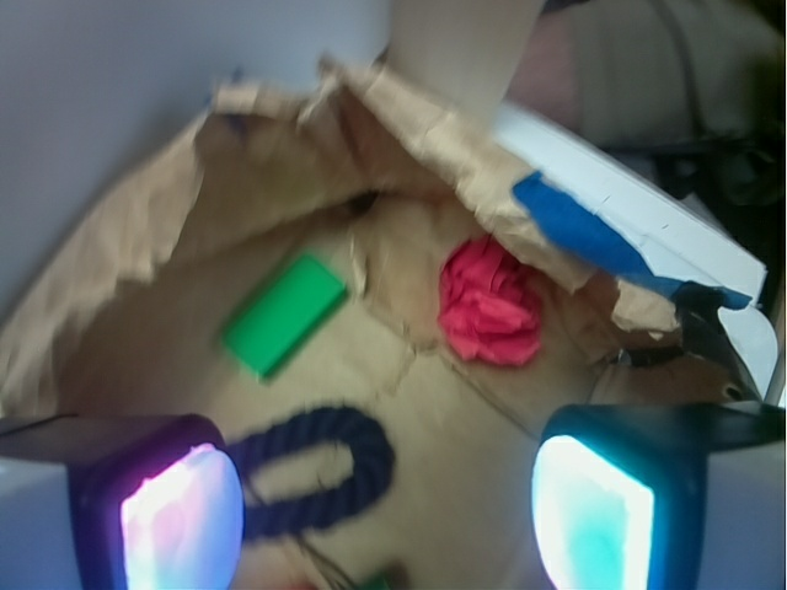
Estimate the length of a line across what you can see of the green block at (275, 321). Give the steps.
Actual size ~ 6.3 cm
Edges: (238, 359), (328, 269)
Size in pixels = sqrt((328 - 238)**2 + (359 - 269)**2) = 127 px
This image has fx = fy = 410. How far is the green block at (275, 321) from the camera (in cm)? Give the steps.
Depth = focal length * actual size / size in pixels = 410 * 6.3 / 127 = 20.3 cm
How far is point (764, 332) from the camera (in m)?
0.215
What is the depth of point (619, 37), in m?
0.382
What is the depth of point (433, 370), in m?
0.205
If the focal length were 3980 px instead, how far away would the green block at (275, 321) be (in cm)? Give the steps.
Depth = focal length * actual size / size in pixels = 3980 * 6.3 / 127 = 197.4 cm
